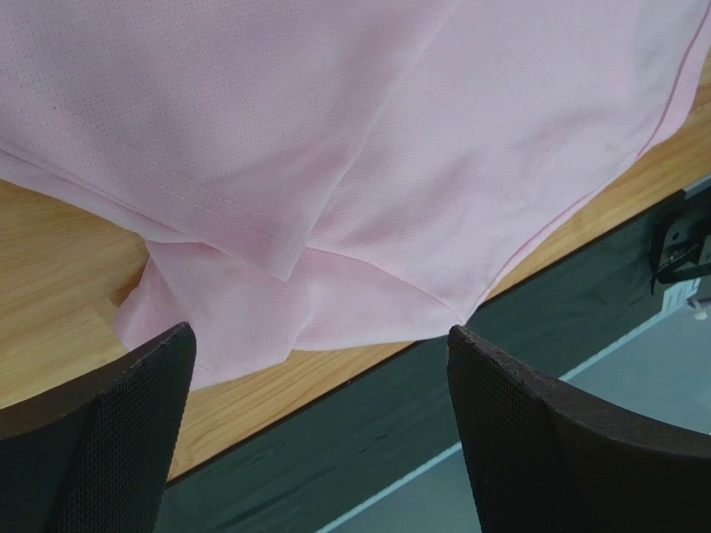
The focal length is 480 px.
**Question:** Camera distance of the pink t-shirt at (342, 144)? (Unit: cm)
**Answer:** The pink t-shirt at (342, 144) lies at roughly 19.8 cm from the camera.

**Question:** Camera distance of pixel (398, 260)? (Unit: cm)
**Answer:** Pixel (398, 260) lies at roughly 24.7 cm from the camera.

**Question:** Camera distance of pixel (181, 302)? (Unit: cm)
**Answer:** Pixel (181, 302) lies at roughly 19.8 cm from the camera.

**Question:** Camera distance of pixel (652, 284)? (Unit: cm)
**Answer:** Pixel (652, 284) lies at roughly 37.4 cm from the camera.

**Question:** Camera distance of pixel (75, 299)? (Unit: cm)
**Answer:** Pixel (75, 299) lies at roughly 17.6 cm from the camera.

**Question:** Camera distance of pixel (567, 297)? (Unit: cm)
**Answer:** Pixel (567, 297) lies at roughly 33.5 cm from the camera.

